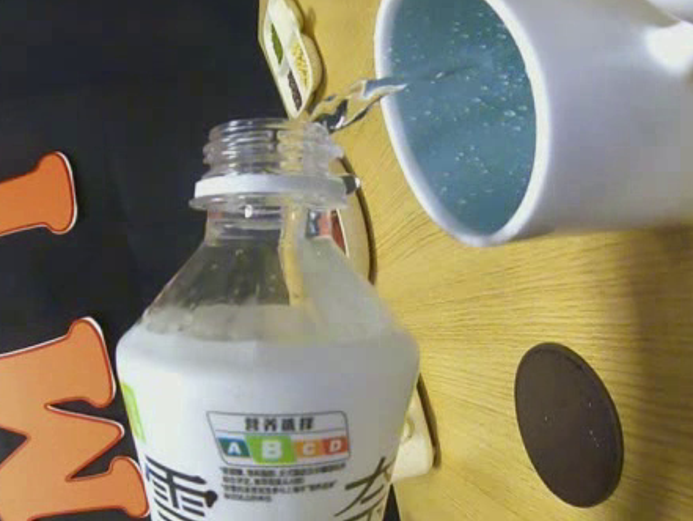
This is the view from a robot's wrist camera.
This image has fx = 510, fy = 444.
Taking depth into account, the dark round coaster @ <569, 424> and the spot at <552, 469> are 41mm apart.
The depth of the dark round coaster @ <569, 424> is 250mm.
Of the pair the cup @ <583, 107> and the spot at <552, 469>, the one farther out is the spot at <552, 469>.
The cup @ <583, 107> and the bottle @ <267, 461> are 90mm apart.
The bottle @ <267, 461> is at a depth of 74mm.
The direct distance between the spot at <437, 35> and the spot at <120, 95> works out to 789mm.
